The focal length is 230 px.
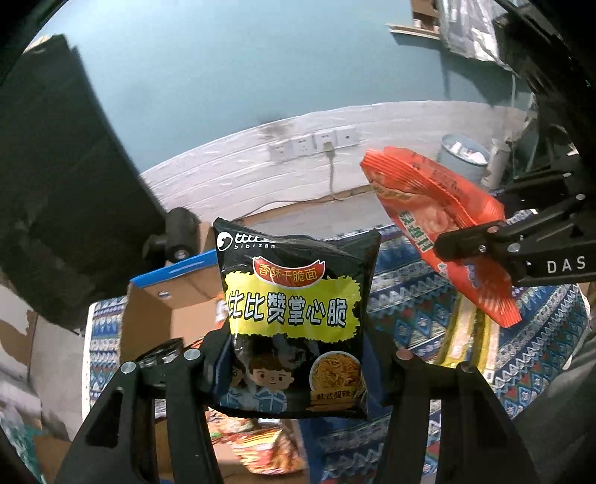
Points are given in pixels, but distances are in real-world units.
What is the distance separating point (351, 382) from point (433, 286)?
1.018ft

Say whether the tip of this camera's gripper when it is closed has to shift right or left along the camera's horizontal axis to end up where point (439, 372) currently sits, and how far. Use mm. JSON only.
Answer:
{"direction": "right", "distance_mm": 54}

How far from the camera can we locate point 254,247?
0.099 metres

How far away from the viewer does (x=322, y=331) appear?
8.8 centimetres

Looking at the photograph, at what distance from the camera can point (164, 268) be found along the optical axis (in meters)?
0.293

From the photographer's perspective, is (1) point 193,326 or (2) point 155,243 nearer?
(1) point 193,326

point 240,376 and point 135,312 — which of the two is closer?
point 240,376

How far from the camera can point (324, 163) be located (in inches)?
33.78

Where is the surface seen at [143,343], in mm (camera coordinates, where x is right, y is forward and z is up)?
(-234, 272, -141)

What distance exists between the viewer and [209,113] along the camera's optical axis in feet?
2.015

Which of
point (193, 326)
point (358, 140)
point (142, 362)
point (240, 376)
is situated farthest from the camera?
point (358, 140)

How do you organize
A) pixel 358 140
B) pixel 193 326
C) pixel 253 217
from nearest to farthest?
pixel 193 326 < pixel 358 140 < pixel 253 217

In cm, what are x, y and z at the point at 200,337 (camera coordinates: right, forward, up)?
(-15.9, 33.8, -14.4)

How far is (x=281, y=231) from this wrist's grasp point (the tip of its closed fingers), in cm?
86.0

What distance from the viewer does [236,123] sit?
2.181 ft

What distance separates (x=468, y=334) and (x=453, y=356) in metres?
0.039

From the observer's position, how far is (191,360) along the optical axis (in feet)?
0.233

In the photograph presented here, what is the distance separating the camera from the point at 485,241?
0.098 m

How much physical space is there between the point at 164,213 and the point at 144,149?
0.967 ft

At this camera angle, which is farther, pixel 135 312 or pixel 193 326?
pixel 193 326

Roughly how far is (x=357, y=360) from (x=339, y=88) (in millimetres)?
812

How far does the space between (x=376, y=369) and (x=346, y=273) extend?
4.2 centimetres

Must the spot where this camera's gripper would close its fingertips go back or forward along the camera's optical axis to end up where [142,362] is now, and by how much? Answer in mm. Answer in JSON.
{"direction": "forward", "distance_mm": 91}

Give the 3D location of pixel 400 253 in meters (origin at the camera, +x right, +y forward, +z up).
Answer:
(0.175, 0.359, -0.004)

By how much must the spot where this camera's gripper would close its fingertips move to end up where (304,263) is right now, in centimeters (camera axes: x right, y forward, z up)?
(0.3, -3.5, 2.9)

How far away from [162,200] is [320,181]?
66.8cm

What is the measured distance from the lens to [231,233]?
4.02 inches
